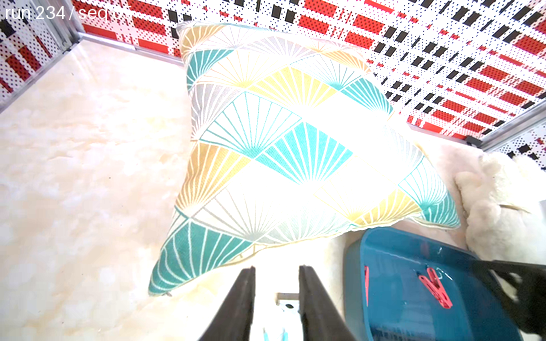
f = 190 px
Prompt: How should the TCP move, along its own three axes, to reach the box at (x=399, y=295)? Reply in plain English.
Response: 202 millimetres right, 226 millimetres down and 129 millimetres forward in the hand's frame.

